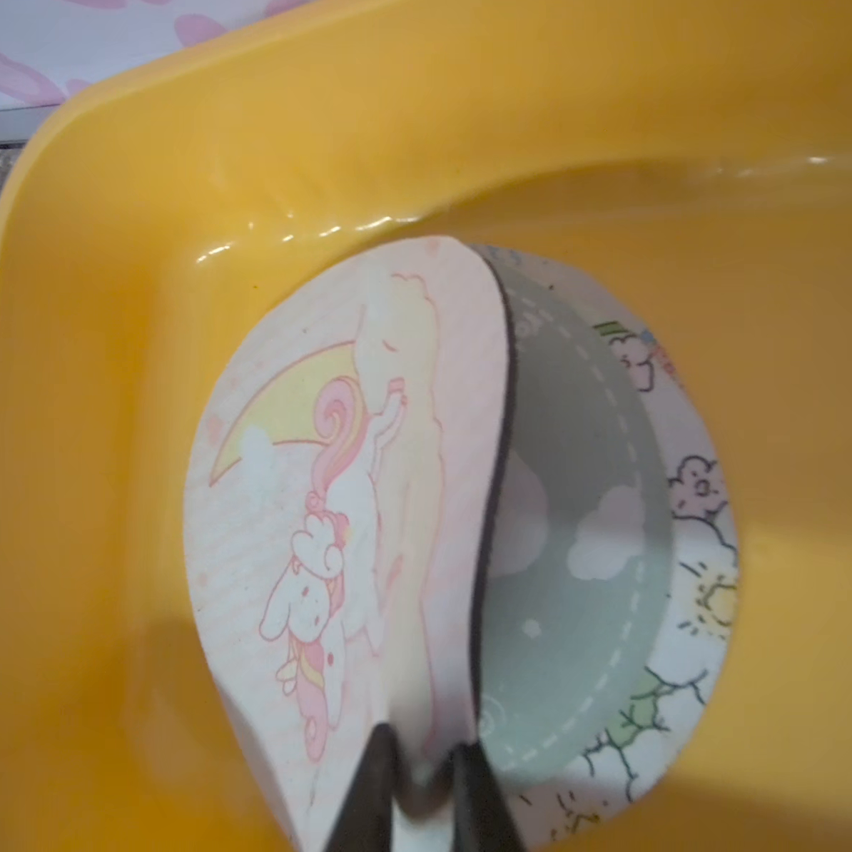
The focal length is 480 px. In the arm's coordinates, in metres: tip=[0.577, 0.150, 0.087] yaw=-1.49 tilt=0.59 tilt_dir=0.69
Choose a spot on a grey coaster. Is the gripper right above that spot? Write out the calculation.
Grey coaster: at (579, 516)
Spot straight below the gripper: (443, 701)
Offset right in the picture: about 0.022 m
Offset up in the picture: about 0.026 m
Picture right, in the arm's axes = (cos(yaw), sin(yaw)) = (cos(-1.49), sin(-1.49)) = (0.081, -0.997)
Picture up, in the arm's axes = (-sin(yaw), cos(yaw)) = (0.997, 0.081)
Move = offset right * picture right + offset up * picture up = 0.022 * (0.081, -0.997) + 0.026 * (0.997, 0.081) = (0.028, -0.020) m
Target = tip + move = (0.577, 0.150) + (0.028, -0.020) = (0.605, 0.130) m
Length of the move = sqrt(0.028^2 + (-0.020)^2) = 0.034 m
Lined up (within 0.02 m)? 0.034 >= 0.02, so no
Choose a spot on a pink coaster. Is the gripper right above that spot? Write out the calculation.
Pink coaster: at (333, 477)
Spot straight below the gripper: (443, 701)
Offset right in the picture: about -0.056 m
Offset up in the picture: about 0.035 m
Picture right, in the arm's axes = (cos(yaw), sin(yaw)) = (cos(-1.49), sin(-1.49)) = (0.081, -0.997)
Picture up, in the arm's axes = (-sin(yaw), cos(yaw)) = (0.997, 0.081)
Move = offset right * picture right + offset up * picture up = -0.056 * (0.081, -0.997) + 0.035 * (0.997, 0.081) = (0.030, 0.059) m
Target = tip + move = (0.577, 0.150) + (0.030, 0.059) = (0.607, 0.209) m
Length of the move = sqrt(0.030^2 + 0.059^2) = 0.066 m
Lined up (within 0.02 m)? 0.066 >= 0.02, so no
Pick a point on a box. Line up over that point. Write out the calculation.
Box: at (72, 366)
Spot straight below the gripper: (443, 701)
Offset right in the picture: about -0.159 m
Offset up in the picture: about 0.071 m
Picture right, in the arm's axes = (cos(yaw), sin(yaw)) = (cos(-1.49), sin(-1.49)) = (0.081, -0.997)
Picture up, in the arm's axes = (-sin(yaw), cos(yaw)) = (0.997, 0.081)
Move = offset right * picture right + offset up * picture up = -0.159 * (0.081, -0.997) + 0.071 * (0.997, 0.081) = (0.058, 0.164) m
Target = tip + move = (0.577, 0.150) + (0.058, 0.164) = (0.635, 0.314) m
Length of the move = sqrt(0.058^2 + 0.164^2) = 0.174 m
Lined up already (within 0.02 m)? 0.174 >= 0.02, so no
